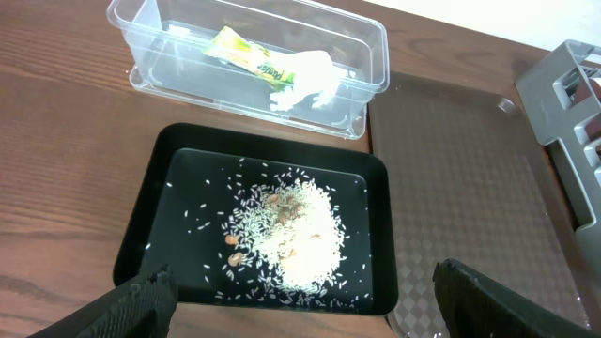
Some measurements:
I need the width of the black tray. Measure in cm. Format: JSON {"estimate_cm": 18.6}
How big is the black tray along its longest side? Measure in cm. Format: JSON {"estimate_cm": 27.8}
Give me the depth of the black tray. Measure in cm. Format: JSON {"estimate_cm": 37.1}
